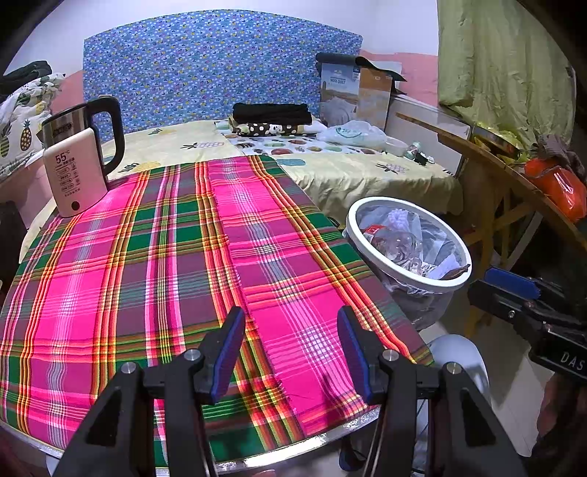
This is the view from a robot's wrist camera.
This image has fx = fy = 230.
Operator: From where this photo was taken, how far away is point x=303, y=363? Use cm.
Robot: 17.3 cm.
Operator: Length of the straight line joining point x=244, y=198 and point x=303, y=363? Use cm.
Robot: 28.4 cm.
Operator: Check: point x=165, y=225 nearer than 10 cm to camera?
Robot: No.
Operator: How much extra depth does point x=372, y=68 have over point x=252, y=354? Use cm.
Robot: 72.3 cm.
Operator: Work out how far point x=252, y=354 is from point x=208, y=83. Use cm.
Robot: 148.2 cm.
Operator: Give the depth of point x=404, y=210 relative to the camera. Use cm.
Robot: 42.7 cm.
